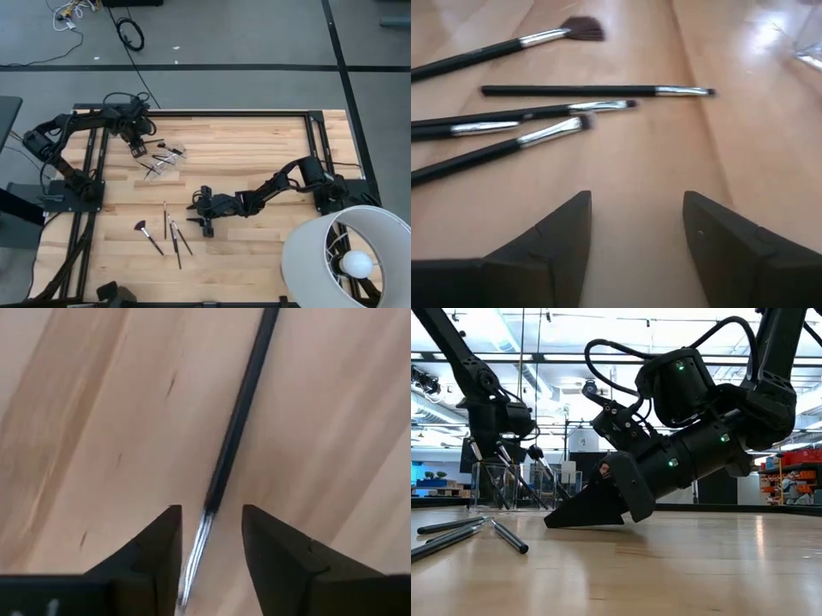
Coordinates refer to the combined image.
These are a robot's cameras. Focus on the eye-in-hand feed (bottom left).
> What's the horizontal offset of the thin brush handle @ column 238, row 424 from the tool tip in this view in cm?
About 1.0 cm to the right.
> how far do the fingers have to go forward to get to the thin brush handle @ column 238, row 424
Give it in cm.
About 1.6 cm along the axis.
> What vertical correction in the tool frame aligns the tool tip with the thin brush handle @ column 238, row 424 in cm?
Jog 3.4 cm up.
